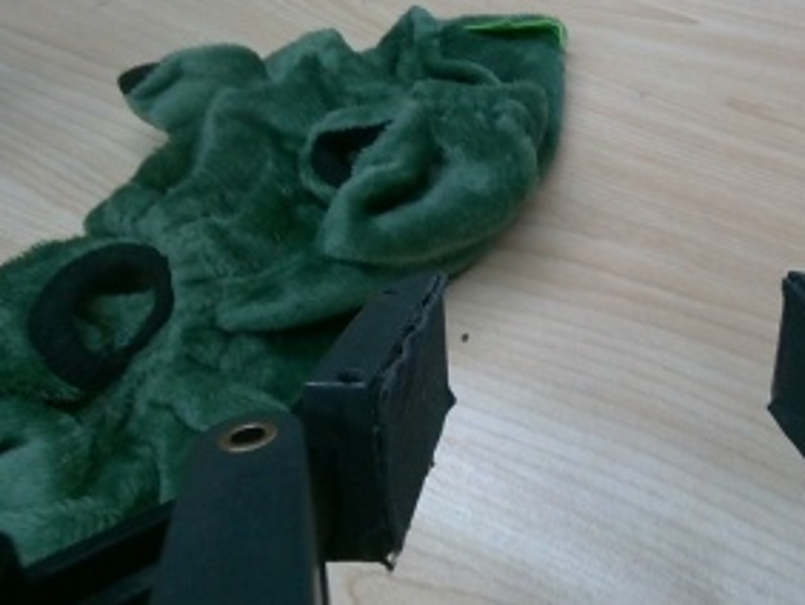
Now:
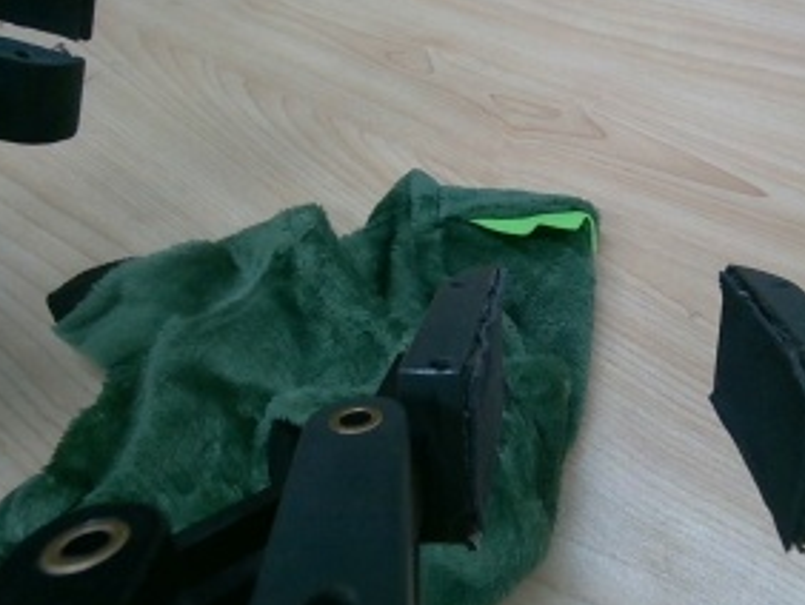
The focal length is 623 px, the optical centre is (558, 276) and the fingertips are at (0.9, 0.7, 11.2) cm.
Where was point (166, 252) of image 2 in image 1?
[216, 46]
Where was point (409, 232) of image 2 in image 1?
[413, 40]
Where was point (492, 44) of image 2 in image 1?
out of view
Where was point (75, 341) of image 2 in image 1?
[144, 108]
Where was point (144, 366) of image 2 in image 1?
[202, 123]
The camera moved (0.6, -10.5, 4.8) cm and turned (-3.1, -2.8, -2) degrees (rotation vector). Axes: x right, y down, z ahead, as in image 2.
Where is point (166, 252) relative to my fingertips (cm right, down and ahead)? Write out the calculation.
Match in image 1: (216, 46)
Lens distortion: small
Corrected for the turn = (216, 46) rotated by (3.1, 2.8, 2) degrees = (256, 2)
Parallax in y = 2 − 252 = -250 px
Pixels from centre = 2 − 276 = -274 px
Depth = (focal length × move down − pixels from centre × move ahead) / parallax = (623 × (-10.5) − (-274) × 4.8) / (-250) = (-6541.5 − (-1315.2)) / (-250) = -5226.3 / (-250) = 20.9 cm
Right of the camera = (x − centre x) × depth / focal length = (166 − 558) × 20.9 / 623 = -13.2 cm
Down from the camera = (y − centre y) × depth / focal length = (252 − 276) × 20.9 / 623 = -0.8 cm
Offset = (right, down, depth) − fingertips = (-13.2, -0.8, 20.9) − (0.9, 0.7, 11.2) = (-14.1, -1.5, 9.7) cm
Would closing now pinch that exact spot? no
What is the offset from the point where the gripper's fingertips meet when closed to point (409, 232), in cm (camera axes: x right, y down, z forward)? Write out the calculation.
Match in image 1: (413, 40)
Lens distortion: small
Corrected for the turn = (413, 40) rotated by (3.1, 2.8, 2) degrees = (451, -1)
Parallax in y = -1 − 232 = -233 px
Pixels from centre = -1 − 276 = -277 px
Depth = (focal length × move down − pixels from centre × move ahead) / parallax = (623 × (-10.5) − (-277) × 4.8) / (-233) = (-6541.5 − (-1329.6)) / (-233) = -5211.9 / (-233) = 22.4 cm
Right of the camera = (x − centre x) × depth / focal length = (409 − 558) × 22.4 / 623 = -5.4 cm
Down from the camera = (y − centre y) × depth / focal length = (232 − 276) × 22.4 / 623 = -1.6 cm
Offset = (right, down, depth) − fingertips = (-5.4, -1.6, 22.4) − (0.9, 0.7, 11.2) = (-6.3, -2.3, 11.2) cm
Would closing now pinch that exact spot? no
